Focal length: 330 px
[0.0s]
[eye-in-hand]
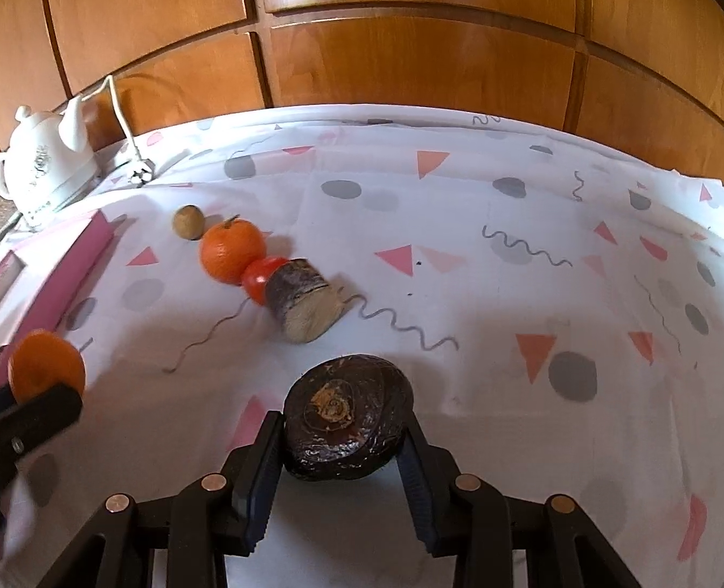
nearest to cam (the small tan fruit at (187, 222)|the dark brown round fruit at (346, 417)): dark brown round fruit
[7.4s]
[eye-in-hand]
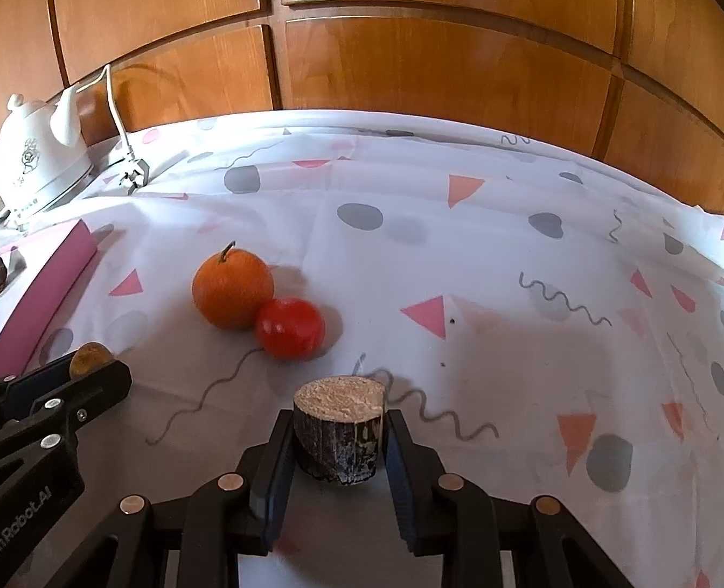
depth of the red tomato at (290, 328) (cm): 13.4
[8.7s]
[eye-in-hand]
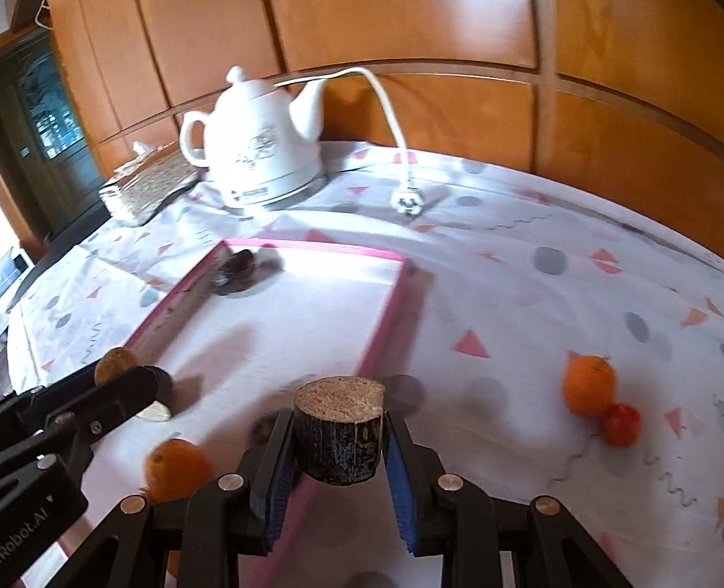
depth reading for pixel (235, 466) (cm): 16.5
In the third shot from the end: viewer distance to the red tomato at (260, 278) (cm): 16.0
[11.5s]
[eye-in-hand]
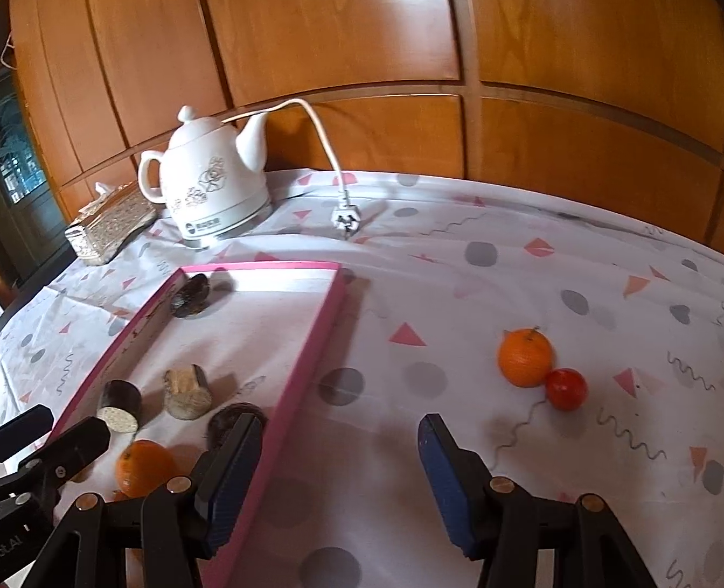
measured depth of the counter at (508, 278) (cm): 28.2
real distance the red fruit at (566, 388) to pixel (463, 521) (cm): 15.0
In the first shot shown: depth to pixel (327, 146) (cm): 25.9
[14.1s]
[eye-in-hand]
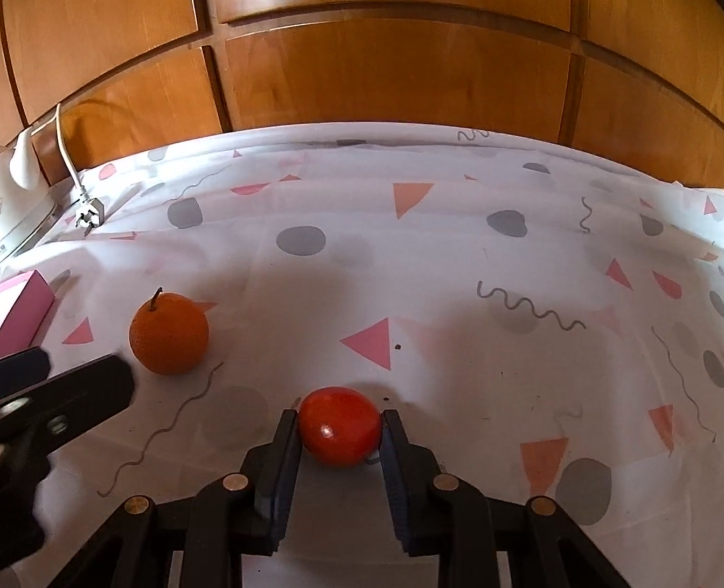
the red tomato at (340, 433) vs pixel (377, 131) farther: pixel (377, 131)
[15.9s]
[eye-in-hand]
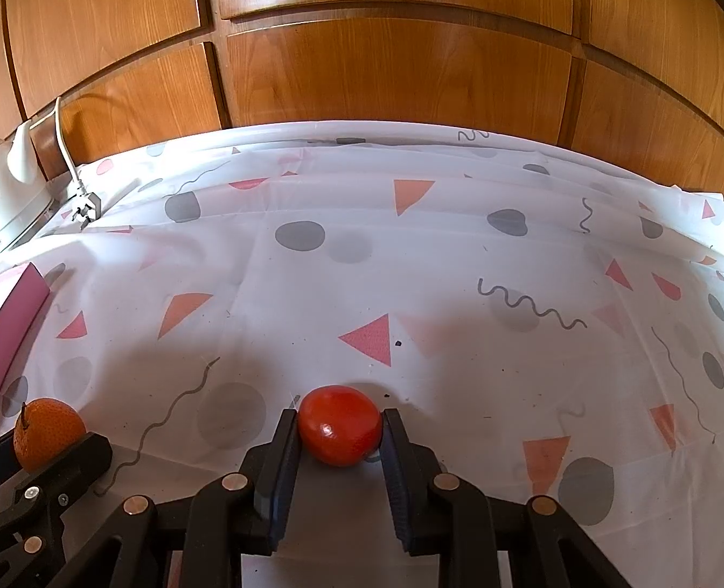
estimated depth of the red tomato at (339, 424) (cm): 10.2
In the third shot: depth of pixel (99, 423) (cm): 8.6
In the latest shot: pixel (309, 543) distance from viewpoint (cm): 8.5
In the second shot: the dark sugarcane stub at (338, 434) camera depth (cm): 9.5
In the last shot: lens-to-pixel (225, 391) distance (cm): 12.9
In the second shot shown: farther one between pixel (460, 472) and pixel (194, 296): pixel (194, 296)
